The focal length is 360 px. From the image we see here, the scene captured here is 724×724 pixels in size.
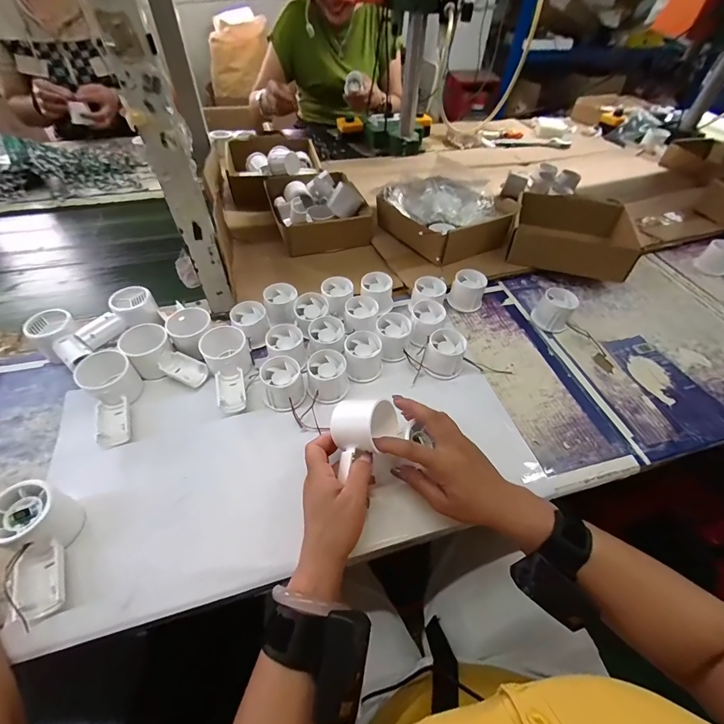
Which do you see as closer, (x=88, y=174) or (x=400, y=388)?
(x=400, y=388)

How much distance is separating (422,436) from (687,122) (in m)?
1.547

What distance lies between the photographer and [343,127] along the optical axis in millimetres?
1113

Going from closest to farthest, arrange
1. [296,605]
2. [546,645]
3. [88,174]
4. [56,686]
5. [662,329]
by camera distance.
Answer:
[296,605] < [546,645] < [56,686] < [662,329] < [88,174]

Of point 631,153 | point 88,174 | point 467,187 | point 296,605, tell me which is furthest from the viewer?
point 631,153

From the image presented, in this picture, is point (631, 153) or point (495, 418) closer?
point (495, 418)

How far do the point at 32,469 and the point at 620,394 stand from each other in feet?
2.485

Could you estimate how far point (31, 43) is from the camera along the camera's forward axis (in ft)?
3.361

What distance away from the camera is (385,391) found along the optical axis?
0.507 metres

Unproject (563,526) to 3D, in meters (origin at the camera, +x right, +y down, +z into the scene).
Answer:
(0.185, 0.152, 0.332)

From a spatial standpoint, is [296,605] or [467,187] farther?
[467,187]

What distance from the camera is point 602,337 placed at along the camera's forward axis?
0.620 metres

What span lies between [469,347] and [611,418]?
210mm

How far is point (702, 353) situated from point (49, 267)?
115.8 centimetres

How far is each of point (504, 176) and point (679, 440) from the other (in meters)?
0.711

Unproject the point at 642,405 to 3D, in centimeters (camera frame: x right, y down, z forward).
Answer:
(39.2, 6.1, 50.4)

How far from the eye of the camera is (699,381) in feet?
1.787

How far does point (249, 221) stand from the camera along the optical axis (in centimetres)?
79.4

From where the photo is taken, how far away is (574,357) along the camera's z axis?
0.559 m

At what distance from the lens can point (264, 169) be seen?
0.830 metres

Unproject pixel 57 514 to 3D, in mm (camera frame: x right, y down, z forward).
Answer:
(-303, 152, 359)

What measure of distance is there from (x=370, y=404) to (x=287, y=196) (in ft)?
2.005

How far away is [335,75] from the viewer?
3.851 feet
